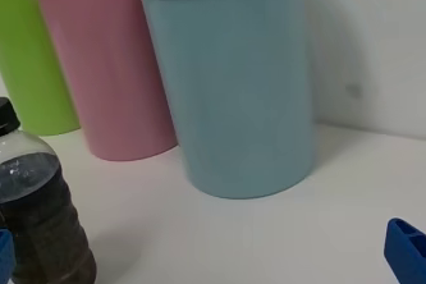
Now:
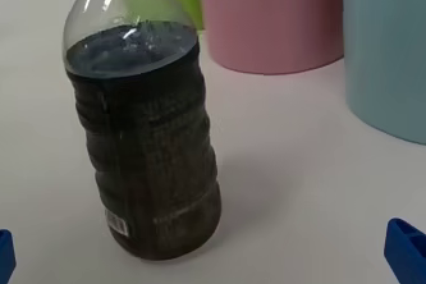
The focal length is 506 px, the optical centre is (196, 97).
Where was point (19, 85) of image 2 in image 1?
out of view
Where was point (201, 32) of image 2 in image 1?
[78, 132]
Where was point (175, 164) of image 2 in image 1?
[56, 246]
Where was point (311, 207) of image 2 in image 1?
[157, 257]
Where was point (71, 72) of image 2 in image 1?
out of view
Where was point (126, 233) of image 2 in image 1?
out of view
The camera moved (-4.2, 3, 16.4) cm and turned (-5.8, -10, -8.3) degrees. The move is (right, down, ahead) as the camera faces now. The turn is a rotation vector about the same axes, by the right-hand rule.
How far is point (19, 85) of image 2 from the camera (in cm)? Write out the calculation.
Match in image 1: out of view, so can't triangulate
Depth by eye ≈ 52.1 cm
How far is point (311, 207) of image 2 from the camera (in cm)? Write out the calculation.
Match in image 1: (157, 257)
Lens distortion: small
Without the rotation = (157, 257) rotated by (5.8, 10, 8.3) degrees = (227, 201)
Parallax in x = 227 - 311 = -84 px
Pixels from centre = 227 - 196 = 31 px
Depth = (focal length × move right - pixels from centre × move ahead) / parallax = (506 × (-4.2) - 31 × 16.4) / (-84) = (-2125.2 - 508.4) / (-84) = -2633.6 / (-84) = 31.4 cm
